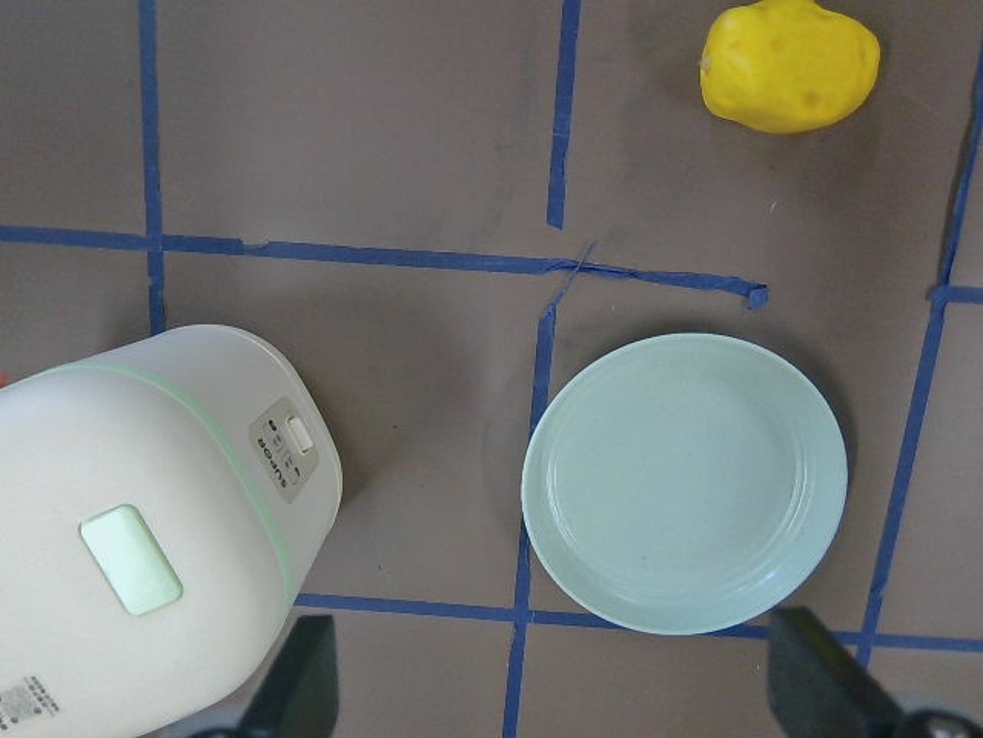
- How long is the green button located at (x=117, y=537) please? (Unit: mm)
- Approximately 44 mm.
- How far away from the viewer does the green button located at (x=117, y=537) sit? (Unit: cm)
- I'd estimate 28.0 cm.
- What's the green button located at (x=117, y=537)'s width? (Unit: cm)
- About 2.6 cm, judging by the image.
